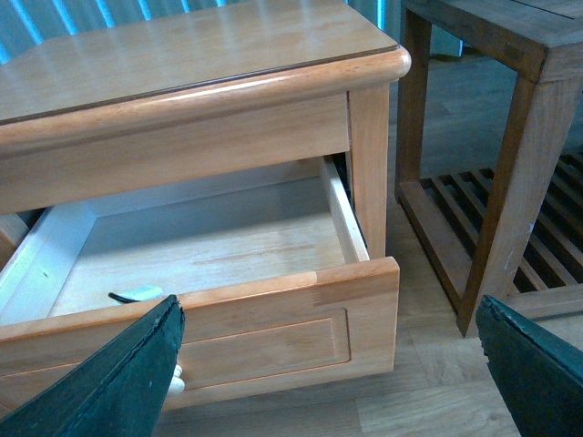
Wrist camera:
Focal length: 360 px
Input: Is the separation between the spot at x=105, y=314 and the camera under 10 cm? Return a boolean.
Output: false
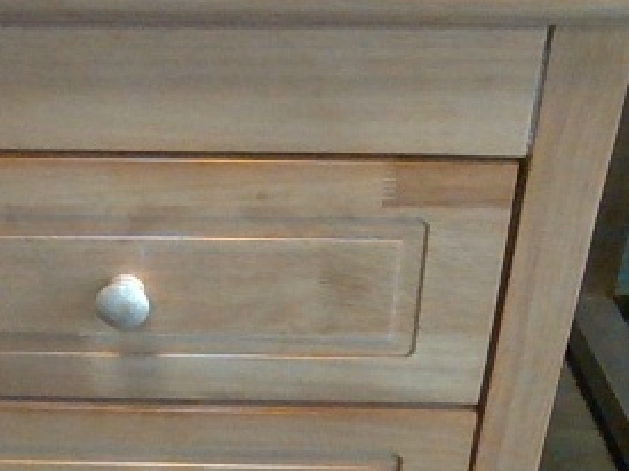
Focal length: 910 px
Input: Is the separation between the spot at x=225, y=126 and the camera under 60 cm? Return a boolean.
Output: true
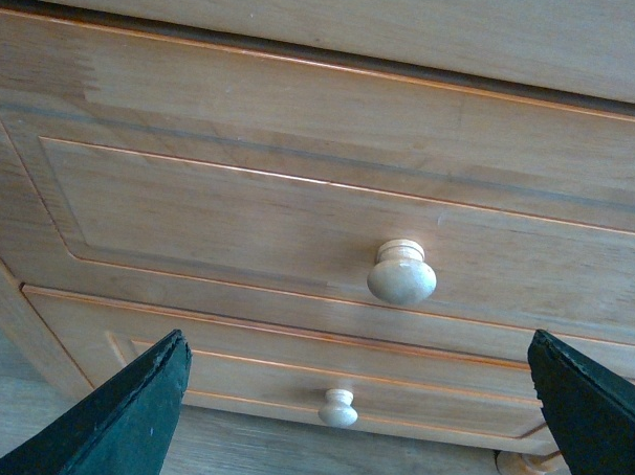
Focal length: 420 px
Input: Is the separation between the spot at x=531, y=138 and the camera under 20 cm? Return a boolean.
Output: true
